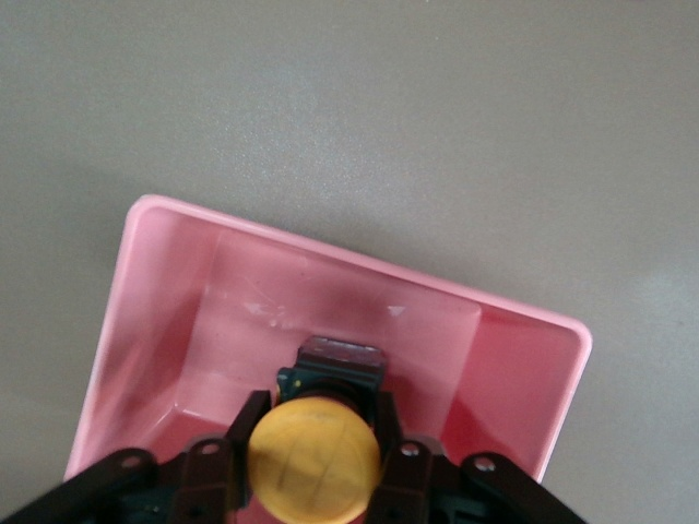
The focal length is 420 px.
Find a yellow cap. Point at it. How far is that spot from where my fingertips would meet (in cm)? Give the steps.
Where the fingertips would meet: at (324, 417), depth: about 16.4 cm
Yellow cap: at (314, 459), depth: about 11.7 cm
Forward = object depth - fingertip depth = 11.7 - 16.4 = -4.7 cm
Right of the fingertips: about 0.0 cm
Down from the fingertips: about -0.6 cm
Distance = sqrt(forward^2 + right^2 + down^2) = sqrt((-4.7)^2 + 0.0^2 + (-0.6)^2) = 4.7 cm
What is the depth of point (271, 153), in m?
0.189
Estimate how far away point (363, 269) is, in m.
0.195
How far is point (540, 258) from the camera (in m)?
0.200
